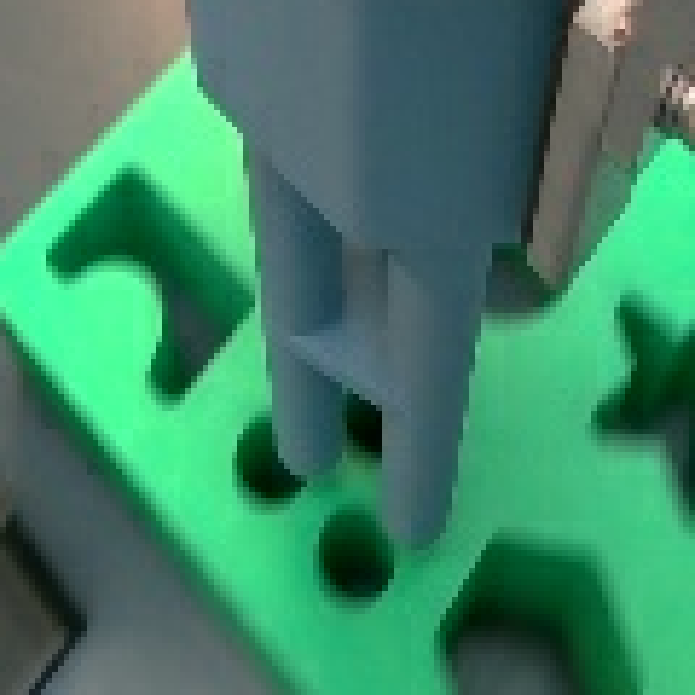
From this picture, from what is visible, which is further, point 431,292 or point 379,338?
point 379,338

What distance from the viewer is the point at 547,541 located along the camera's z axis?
249 mm

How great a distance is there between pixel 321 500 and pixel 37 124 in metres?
0.192

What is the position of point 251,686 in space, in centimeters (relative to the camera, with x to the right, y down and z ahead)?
(-2.9, 7.8, 28.5)

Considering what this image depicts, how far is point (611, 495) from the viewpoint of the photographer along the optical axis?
0.831 ft

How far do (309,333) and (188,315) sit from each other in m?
0.136

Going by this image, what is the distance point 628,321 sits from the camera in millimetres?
283

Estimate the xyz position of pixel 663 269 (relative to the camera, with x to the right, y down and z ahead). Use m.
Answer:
(0.098, -0.018, 0.279)

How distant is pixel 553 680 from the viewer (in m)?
0.285

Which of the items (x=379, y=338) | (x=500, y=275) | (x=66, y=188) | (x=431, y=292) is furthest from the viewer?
(x=500, y=275)

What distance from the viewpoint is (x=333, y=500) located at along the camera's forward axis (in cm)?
25.5

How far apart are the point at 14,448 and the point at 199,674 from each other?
0.089 m

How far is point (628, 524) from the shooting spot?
250 mm

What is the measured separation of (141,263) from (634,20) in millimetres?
243

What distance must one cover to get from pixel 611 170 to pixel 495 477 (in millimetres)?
141

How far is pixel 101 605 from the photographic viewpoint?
29.4 cm

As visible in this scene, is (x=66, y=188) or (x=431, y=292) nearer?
(x=431, y=292)

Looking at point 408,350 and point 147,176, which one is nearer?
point 408,350

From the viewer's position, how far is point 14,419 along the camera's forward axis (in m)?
0.318

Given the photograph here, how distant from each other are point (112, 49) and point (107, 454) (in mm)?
164

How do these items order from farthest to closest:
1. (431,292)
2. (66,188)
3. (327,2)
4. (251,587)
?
(66,188) > (251,587) > (431,292) > (327,2)

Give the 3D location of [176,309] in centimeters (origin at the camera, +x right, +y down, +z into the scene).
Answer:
(-6.1, -1.0, 32.5)

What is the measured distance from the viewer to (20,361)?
0.308 m
